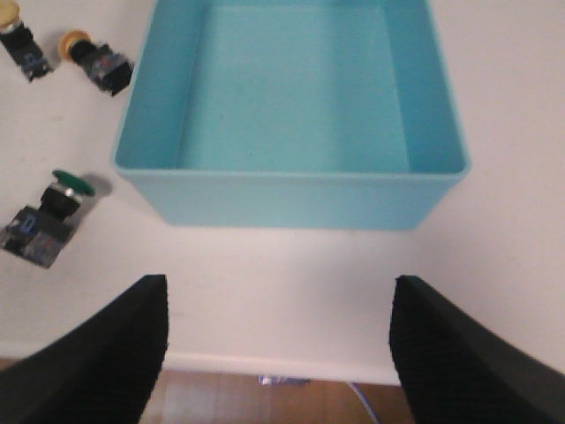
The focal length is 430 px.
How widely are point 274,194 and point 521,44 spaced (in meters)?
0.355

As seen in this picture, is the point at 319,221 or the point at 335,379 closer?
the point at 335,379

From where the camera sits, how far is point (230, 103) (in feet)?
1.440

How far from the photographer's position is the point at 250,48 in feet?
1.567

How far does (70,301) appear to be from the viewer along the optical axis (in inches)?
13.61

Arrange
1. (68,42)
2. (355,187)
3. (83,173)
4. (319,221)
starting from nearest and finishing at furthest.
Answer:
(355,187) < (319,221) < (83,173) < (68,42)

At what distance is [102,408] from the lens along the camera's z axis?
76 millimetres

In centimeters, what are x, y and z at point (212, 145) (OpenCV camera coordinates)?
(-6.4, -5.4, 41.5)

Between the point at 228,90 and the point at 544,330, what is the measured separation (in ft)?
1.145

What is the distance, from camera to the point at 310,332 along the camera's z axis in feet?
1.087

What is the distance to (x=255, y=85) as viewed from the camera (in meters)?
0.451

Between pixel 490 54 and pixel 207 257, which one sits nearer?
pixel 207 257

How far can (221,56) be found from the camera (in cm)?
47.2

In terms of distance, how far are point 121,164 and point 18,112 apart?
0.727 feet

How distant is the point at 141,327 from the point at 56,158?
0.373 meters

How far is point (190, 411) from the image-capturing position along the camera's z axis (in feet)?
2.773

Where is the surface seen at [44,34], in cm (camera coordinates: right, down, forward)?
(-26.7, -18.9, 49.8)

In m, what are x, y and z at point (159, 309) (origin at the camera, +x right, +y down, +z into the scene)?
(-0.029, 0.026, 0.106)

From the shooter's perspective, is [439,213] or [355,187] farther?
[439,213]

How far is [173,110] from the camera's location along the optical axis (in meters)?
0.408

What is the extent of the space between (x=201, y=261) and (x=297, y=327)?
96 mm

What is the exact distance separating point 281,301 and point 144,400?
24.9 centimetres

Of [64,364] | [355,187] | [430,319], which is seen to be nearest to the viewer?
[64,364]
